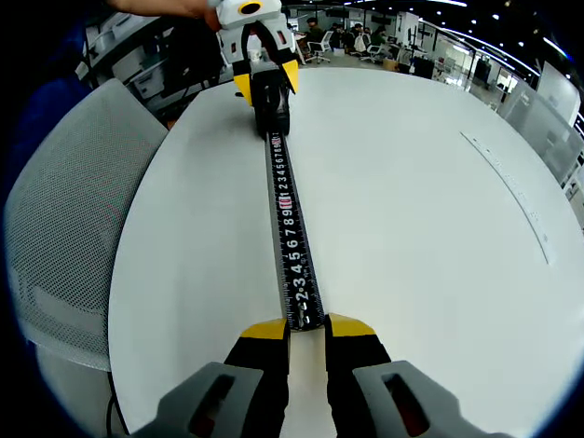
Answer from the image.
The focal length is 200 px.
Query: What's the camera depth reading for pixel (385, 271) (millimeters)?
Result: 139
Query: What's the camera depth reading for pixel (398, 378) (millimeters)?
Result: 43
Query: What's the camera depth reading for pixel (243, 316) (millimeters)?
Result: 130
